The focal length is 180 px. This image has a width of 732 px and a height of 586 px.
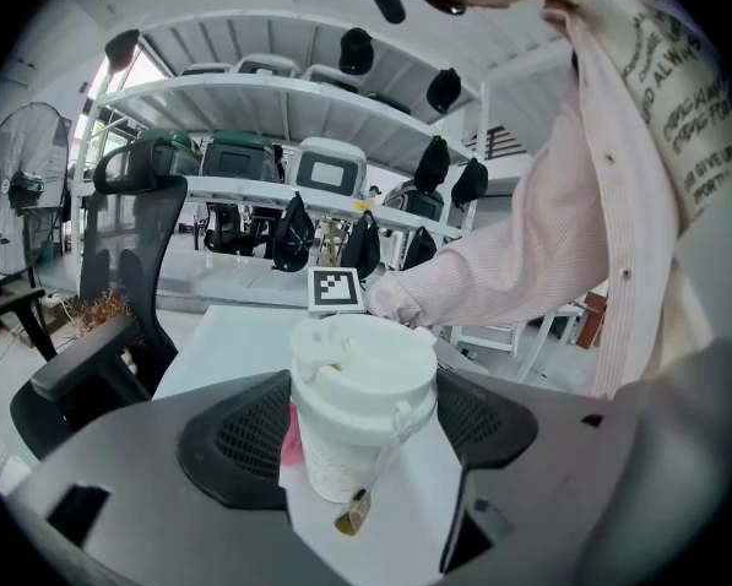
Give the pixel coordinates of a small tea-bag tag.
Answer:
[350,513]

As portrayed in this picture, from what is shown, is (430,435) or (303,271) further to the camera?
(303,271)

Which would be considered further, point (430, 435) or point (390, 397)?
point (430, 435)

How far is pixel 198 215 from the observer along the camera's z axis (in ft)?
4.817

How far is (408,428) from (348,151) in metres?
0.848

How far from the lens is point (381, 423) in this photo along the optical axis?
0.066 metres

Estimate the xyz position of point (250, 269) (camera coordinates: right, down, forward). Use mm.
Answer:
(-582, -117, 841)

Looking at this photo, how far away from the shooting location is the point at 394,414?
0.068 m

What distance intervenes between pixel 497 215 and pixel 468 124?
11.088 feet

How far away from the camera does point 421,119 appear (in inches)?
40.91

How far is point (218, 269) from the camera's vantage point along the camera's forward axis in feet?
2.426

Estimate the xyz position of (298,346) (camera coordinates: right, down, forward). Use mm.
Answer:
(-30, 24, 79)

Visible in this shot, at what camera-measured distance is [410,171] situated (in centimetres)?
118.1

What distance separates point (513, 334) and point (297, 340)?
1.434 m

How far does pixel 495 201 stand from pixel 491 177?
828mm

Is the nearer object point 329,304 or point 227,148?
point 329,304

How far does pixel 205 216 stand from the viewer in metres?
1.501

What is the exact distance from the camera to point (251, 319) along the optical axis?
427mm
